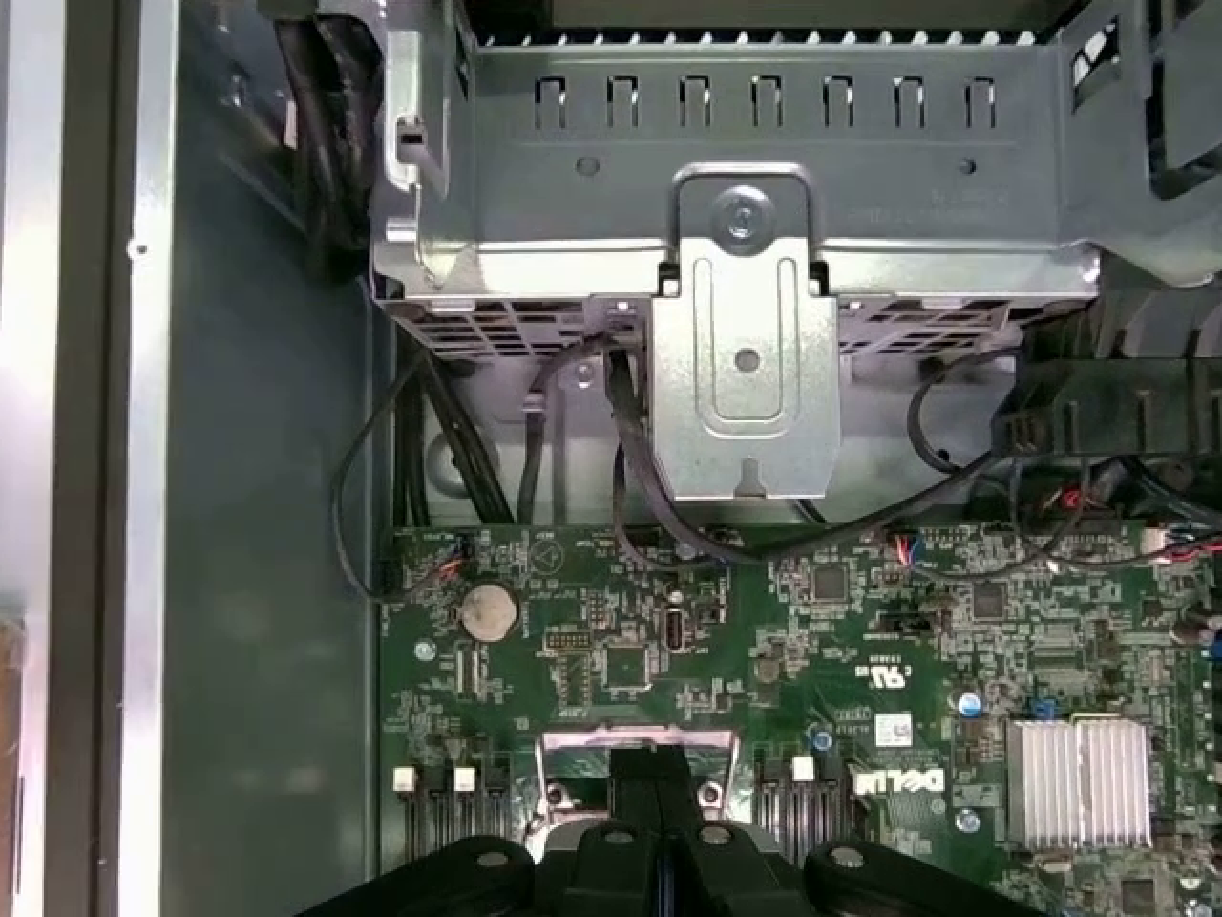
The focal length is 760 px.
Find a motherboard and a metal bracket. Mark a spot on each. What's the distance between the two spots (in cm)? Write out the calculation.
Motherboard: at (1007, 730), depth: about 27.1 cm
Metal bracket: at (745, 348), depth: about 19.5 cm
Gap across the image: about 16.6 cm
Depth gap = 27.1 - 19.5 = 7.6 cm
Straight-line distance = sqrt(gap across the image^2 + depth gap^2) = sqrt(16.6^2 + 7.6^2) = 18.3 cm
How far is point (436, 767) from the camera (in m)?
0.254
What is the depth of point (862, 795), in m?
0.252
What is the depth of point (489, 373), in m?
0.294
